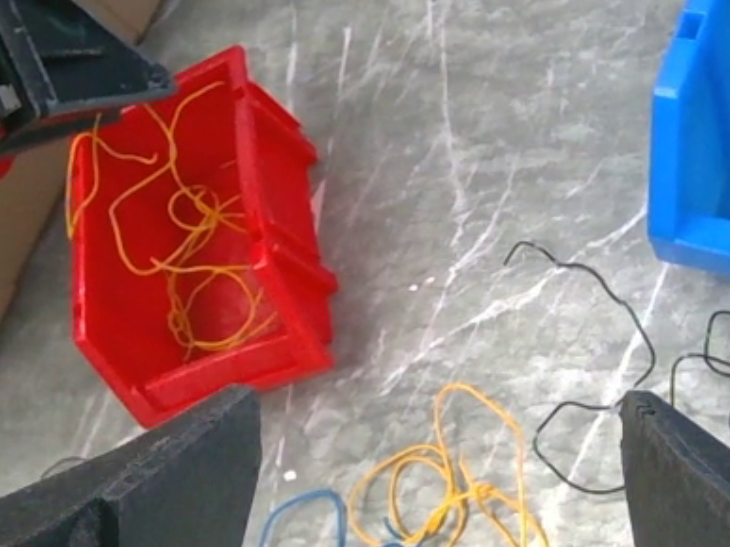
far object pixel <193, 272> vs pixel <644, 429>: pixel <193, 272>
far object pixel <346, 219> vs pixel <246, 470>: pixel <346, 219>
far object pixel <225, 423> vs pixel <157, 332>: pixel <157, 332>
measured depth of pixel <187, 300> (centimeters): 52
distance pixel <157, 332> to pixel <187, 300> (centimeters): 3
